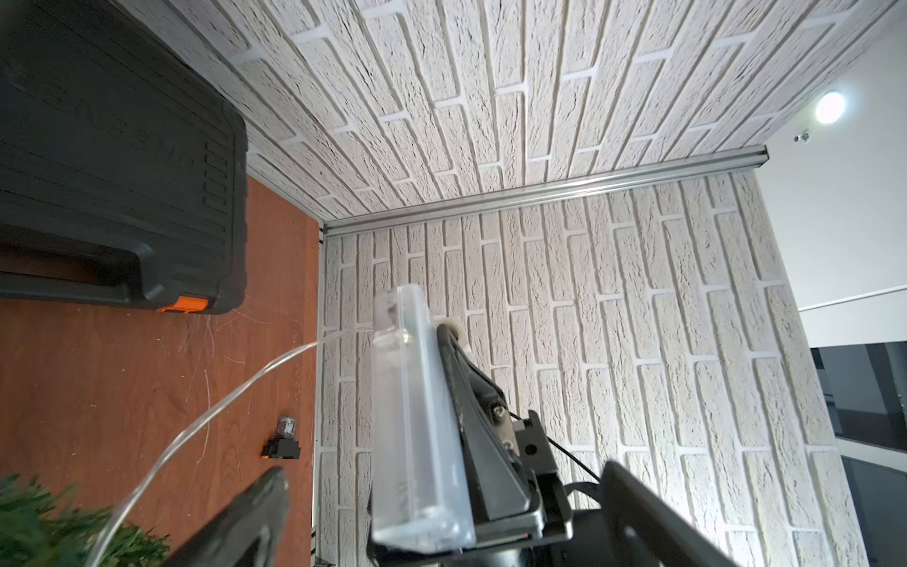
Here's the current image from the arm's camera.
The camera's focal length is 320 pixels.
| the ribbed black tool case at (113, 147) axial distance ahead of gripper | 26.8 cm |
| horizontal and vertical fingertip correction for the ribbed black tool case at (113, 147) | 31.8 cm left, then 6.7 cm up |
